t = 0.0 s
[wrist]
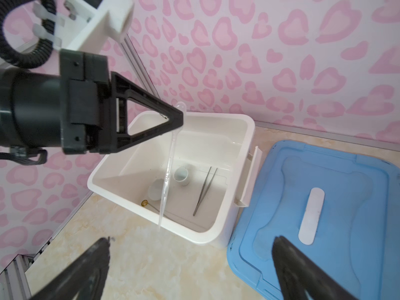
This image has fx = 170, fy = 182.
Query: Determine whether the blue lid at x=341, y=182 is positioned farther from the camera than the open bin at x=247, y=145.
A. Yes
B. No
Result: A. Yes
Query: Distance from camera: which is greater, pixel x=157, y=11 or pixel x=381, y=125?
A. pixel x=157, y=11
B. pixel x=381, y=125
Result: A. pixel x=157, y=11
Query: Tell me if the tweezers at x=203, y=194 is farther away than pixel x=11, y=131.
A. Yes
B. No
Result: A. Yes
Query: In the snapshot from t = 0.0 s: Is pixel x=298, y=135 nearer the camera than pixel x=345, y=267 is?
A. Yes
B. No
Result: B. No
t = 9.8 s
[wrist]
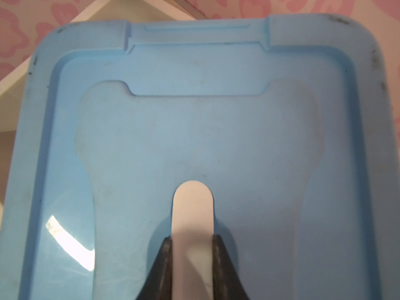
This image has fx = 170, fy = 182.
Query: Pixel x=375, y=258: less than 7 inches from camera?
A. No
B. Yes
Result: B. Yes
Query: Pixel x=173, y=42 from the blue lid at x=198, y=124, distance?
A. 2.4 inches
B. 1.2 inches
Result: A. 2.4 inches
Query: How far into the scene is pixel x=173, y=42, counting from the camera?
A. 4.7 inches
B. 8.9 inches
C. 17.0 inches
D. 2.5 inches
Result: A. 4.7 inches
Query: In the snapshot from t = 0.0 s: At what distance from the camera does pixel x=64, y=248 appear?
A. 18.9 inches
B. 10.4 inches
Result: A. 18.9 inches
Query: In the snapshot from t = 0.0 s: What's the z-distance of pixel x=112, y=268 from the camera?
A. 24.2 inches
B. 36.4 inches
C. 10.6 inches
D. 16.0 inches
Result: D. 16.0 inches
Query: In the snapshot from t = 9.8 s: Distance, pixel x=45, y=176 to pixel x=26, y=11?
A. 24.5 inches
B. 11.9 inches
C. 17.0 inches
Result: C. 17.0 inches
